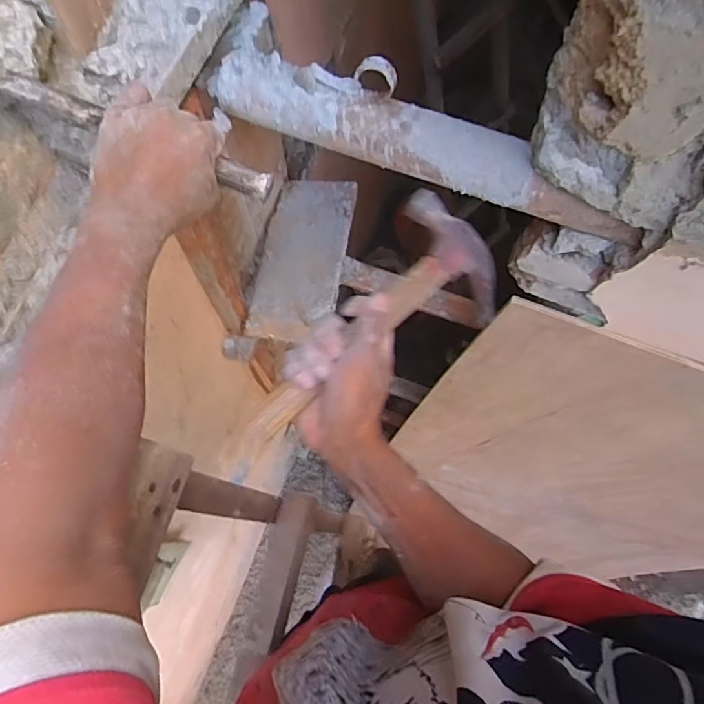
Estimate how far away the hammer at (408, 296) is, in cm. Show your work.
Edges: (438, 197), (267, 437)
Real size across the line of sight ≈ 25.3 cm
Size in pixels = √((438 - 267)² + (437 - 197)²) = 295 px
Focal length ≈ 510 px
Distance = focal length · real size / size in pixels = 510 · 25.3 / 295 = 43.7 cm
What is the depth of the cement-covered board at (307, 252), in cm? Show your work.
Edges: (317, 181), (287, 343)
Real size across the line of sight ≈ 36.1 cm
Size in pixels = √((317 - 287)² + (343 - 181)²) = 165 px
Distance = focal length · real size / size in pixels = 510 · 36.1 / 165 = 111.6 cm
